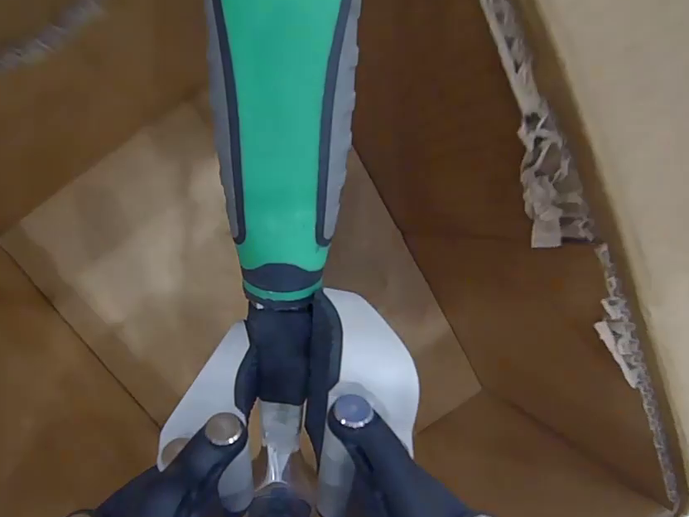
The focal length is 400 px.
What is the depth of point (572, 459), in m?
0.243
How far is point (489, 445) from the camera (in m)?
0.283
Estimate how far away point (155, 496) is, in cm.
7.0
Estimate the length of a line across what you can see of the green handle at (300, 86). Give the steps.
Real size ≈ 2.9 cm
Opposite edges: (210, 86), (354, 86)
Size in pixels = 354 - 210 = 144 px
